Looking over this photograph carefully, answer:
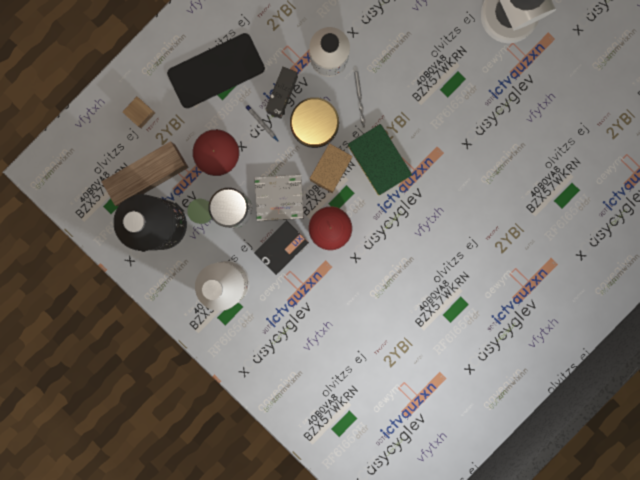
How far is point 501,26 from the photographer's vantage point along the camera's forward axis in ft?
6.620

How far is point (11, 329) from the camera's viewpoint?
9.734 feet

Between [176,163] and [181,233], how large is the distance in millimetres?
119

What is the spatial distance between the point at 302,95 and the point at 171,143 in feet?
0.809

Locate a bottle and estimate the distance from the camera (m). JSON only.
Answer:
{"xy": [329, 51], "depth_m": 1.894}

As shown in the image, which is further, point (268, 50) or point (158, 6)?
point (158, 6)

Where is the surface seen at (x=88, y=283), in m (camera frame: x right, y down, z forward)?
(-0.583, 0.110, 2.967)

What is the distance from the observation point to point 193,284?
6.734 ft

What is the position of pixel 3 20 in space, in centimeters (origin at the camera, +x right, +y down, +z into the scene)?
(-79.7, -55.3, 296.7)

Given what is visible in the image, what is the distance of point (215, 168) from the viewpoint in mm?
1989

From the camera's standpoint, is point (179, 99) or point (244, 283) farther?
point (179, 99)

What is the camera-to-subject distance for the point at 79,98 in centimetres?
205.3

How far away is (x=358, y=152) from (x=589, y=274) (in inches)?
17.94

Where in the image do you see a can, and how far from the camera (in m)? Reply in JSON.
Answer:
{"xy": [314, 122], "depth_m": 2.018}

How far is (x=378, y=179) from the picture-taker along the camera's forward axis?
2.028m

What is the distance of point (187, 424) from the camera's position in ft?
9.733

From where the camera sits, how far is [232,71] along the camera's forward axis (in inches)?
80.49

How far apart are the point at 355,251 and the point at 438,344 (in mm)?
217

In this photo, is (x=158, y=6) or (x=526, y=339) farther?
(x=158, y=6)
